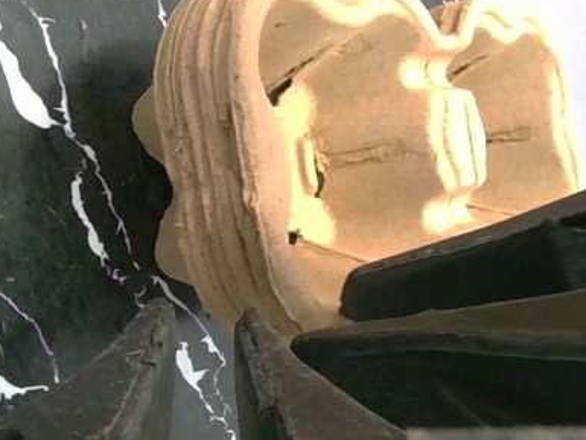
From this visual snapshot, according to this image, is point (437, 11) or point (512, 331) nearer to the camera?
point (512, 331)

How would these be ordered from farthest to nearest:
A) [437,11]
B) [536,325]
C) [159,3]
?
[437,11] → [159,3] → [536,325]

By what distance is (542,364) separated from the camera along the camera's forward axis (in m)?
0.102

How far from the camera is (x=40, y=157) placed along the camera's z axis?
0.180m

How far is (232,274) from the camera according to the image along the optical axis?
0.513 ft

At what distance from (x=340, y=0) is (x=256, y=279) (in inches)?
3.25

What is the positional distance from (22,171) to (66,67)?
3.6 centimetres

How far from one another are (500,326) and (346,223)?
0.129 metres

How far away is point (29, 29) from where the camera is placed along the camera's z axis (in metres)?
0.182

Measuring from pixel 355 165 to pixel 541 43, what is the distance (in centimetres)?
12.2

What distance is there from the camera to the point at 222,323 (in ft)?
0.538

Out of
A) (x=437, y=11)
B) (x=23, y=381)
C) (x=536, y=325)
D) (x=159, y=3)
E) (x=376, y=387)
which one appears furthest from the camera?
(x=437, y=11)

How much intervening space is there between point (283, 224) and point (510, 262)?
1.92 inches

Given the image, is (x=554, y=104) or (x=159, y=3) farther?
(x=554, y=104)

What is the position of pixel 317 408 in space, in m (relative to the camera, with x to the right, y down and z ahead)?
(0.003, 0.025, 0.087)

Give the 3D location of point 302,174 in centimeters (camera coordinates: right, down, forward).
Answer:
(0.2, -1.5, 22.5)

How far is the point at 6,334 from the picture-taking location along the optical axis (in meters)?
0.167

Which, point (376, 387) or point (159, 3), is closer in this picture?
point (376, 387)

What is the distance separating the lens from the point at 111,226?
197 mm

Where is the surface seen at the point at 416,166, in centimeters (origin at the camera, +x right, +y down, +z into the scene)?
(3.9, -1.7, 21.9)

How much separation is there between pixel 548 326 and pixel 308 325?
0.213ft

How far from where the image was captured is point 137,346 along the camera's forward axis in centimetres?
11.1

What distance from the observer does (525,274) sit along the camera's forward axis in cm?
14.2
